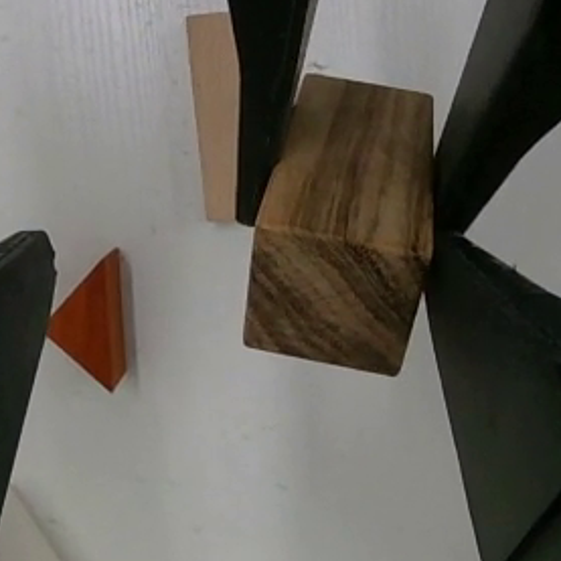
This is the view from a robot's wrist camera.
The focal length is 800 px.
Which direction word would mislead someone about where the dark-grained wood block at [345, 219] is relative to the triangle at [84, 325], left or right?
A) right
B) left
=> B
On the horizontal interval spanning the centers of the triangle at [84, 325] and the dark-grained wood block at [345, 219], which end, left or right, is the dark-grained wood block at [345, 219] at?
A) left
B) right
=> B
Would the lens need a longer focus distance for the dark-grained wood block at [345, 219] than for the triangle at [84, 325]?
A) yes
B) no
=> B
